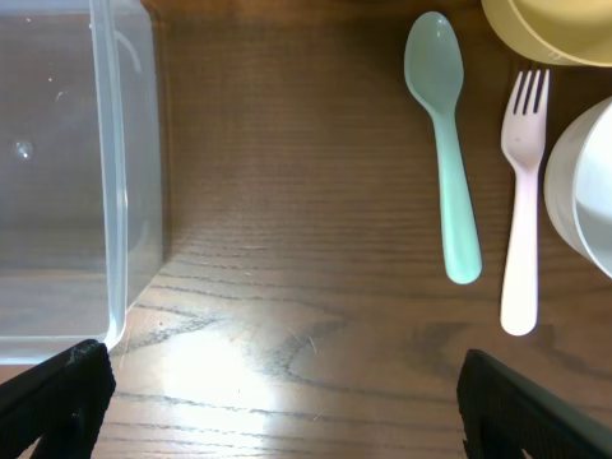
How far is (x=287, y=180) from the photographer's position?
10.07 inches

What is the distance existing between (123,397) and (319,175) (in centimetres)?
20.0

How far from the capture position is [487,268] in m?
0.269

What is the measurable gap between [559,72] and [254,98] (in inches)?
7.12

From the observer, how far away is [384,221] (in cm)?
26.2

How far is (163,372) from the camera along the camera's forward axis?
0.272 metres

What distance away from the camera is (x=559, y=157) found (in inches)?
9.52

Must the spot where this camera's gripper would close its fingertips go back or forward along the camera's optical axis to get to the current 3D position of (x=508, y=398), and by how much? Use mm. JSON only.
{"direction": "back", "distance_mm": 18}

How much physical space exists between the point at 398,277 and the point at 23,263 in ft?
0.794

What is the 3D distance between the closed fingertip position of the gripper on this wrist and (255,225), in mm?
171

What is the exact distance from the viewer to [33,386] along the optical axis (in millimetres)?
66

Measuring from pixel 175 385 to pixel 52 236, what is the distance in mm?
127

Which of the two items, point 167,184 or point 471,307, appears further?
point 471,307

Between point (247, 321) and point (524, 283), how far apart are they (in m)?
0.176

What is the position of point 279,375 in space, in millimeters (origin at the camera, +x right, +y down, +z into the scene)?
(-18, 97, 275)

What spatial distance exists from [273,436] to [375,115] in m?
0.222

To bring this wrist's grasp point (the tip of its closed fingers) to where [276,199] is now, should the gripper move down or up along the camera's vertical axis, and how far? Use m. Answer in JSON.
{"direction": "up", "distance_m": 0.053}

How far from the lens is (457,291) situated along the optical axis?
271 mm

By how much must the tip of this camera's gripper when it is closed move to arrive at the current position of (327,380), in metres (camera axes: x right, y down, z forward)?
(0.020, 0.066, 0.183)

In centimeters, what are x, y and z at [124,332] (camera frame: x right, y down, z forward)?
(-12.0, 6.8, 26.6)

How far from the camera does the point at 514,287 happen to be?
0.267 metres

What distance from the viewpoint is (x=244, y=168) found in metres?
0.253

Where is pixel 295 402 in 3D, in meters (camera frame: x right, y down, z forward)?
(-0.008, 0.117, 0.279)
